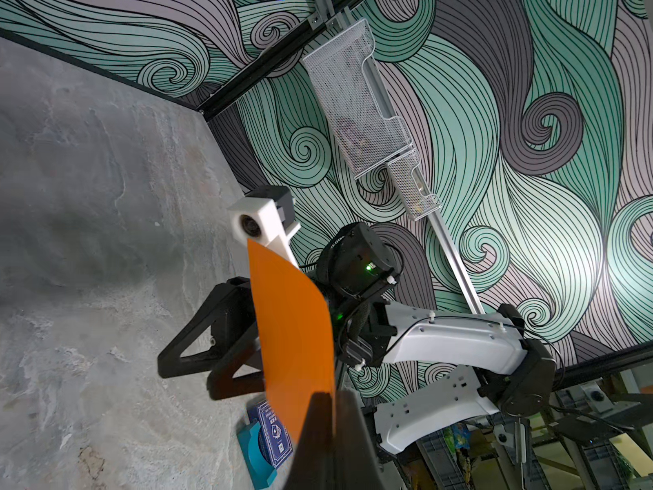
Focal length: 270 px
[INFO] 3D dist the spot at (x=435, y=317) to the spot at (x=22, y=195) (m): 0.490
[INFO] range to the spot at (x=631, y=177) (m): 0.608
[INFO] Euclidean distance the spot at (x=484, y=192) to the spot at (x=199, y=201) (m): 0.658
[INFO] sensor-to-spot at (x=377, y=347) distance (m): 0.330
